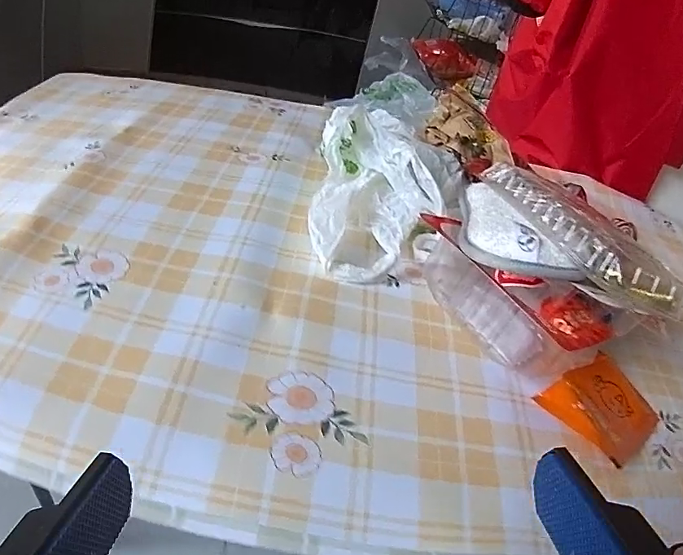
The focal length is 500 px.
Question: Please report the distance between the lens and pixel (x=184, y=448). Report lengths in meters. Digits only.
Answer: 0.235

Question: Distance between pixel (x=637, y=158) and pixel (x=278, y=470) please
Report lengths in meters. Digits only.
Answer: 0.716

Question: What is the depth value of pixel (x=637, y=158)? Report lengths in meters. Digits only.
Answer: 0.669

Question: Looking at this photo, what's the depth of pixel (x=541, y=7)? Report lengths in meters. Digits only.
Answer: 0.682

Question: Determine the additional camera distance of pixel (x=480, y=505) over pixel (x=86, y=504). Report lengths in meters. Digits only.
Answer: 0.163

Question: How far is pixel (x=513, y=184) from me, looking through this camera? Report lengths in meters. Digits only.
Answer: 0.363

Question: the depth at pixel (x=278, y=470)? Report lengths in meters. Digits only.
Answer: 0.238

